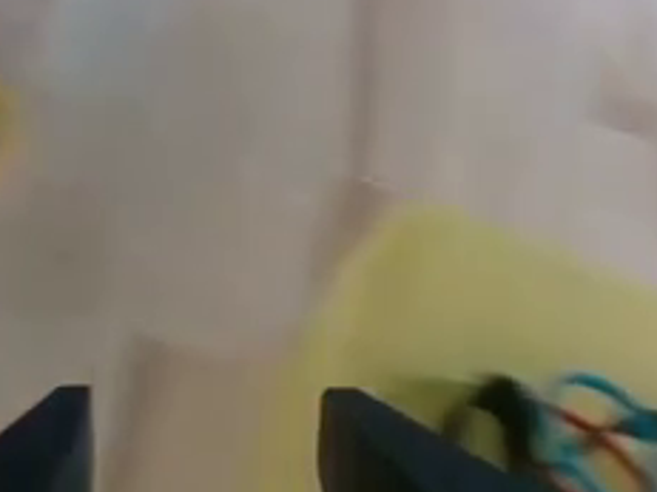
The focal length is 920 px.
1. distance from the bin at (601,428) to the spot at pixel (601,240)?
3 inches
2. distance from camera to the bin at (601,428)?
10 inches
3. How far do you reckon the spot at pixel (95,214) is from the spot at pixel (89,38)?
2 inches
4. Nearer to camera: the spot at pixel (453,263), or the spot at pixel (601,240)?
the spot at pixel (453,263)
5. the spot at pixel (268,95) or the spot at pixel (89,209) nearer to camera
the spot at pixel (89,209)
